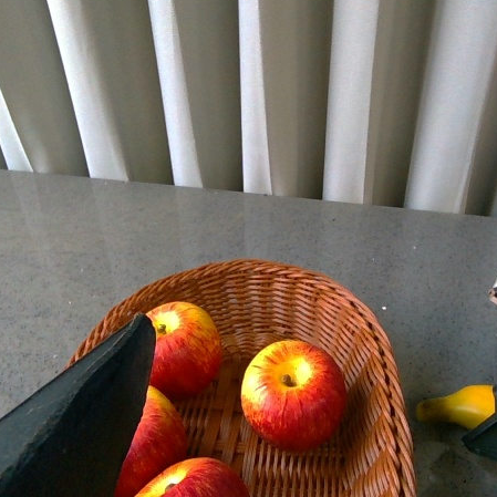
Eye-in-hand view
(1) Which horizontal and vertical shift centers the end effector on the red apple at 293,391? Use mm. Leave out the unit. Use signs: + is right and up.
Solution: -6, -157
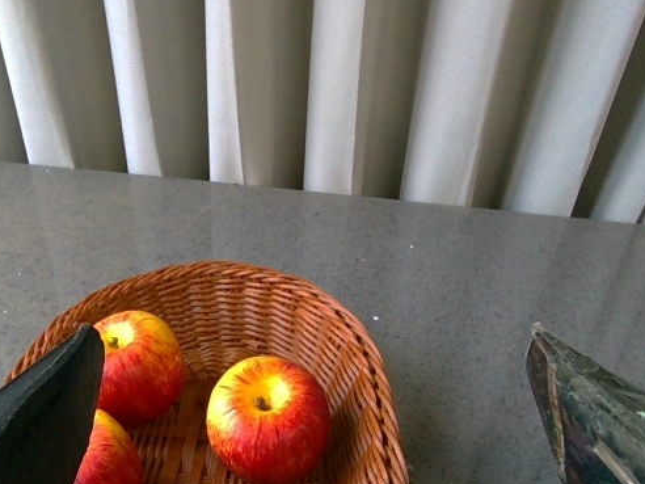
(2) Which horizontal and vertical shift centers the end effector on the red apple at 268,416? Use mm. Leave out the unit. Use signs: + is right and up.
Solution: -6, -159
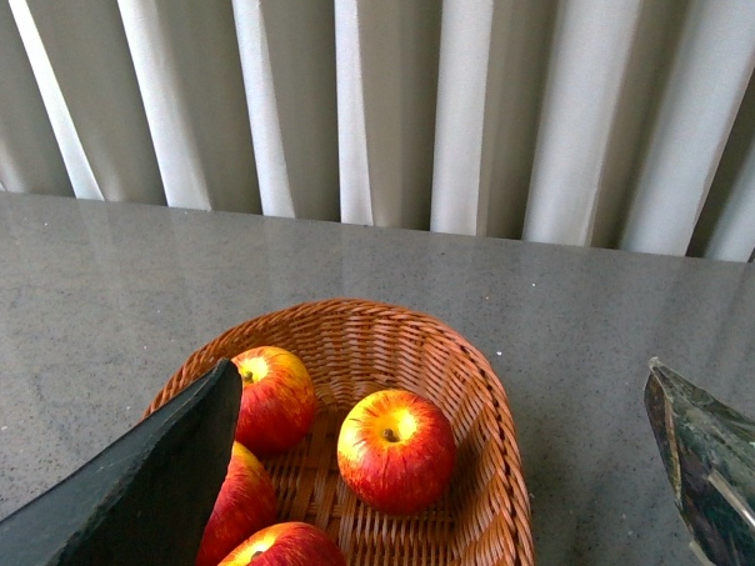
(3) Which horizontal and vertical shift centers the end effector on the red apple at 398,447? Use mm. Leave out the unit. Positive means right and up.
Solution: -6, -158
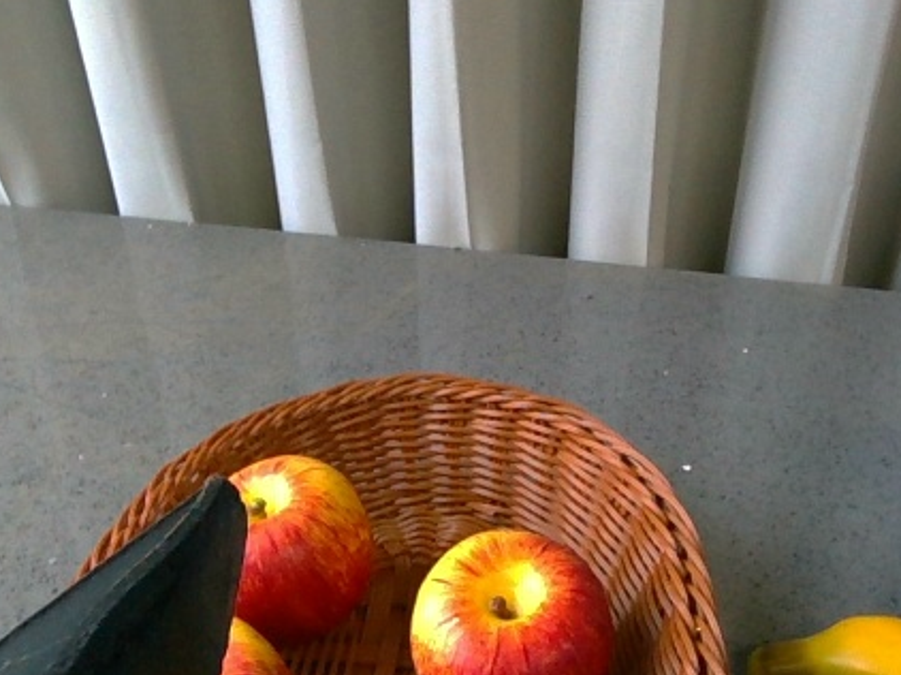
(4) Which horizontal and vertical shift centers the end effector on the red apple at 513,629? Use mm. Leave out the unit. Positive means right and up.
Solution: -6, -158
